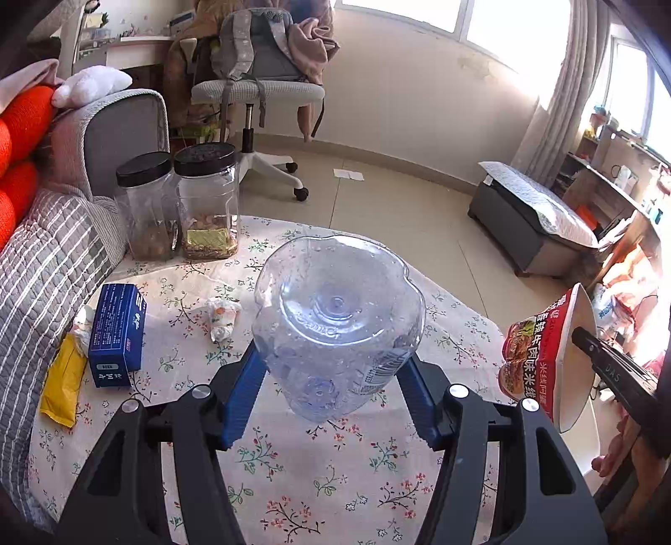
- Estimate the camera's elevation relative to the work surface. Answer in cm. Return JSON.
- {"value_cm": 26.7}
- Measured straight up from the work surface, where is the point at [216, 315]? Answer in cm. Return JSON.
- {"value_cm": 2.2}
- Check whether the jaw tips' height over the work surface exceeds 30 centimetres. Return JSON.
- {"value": false}
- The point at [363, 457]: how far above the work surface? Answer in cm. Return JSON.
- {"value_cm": 0.0}
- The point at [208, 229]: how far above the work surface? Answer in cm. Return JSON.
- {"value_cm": 4.5}
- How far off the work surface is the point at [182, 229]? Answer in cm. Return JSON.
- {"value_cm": 4.5}
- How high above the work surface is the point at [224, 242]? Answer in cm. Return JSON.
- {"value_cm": 2.5}
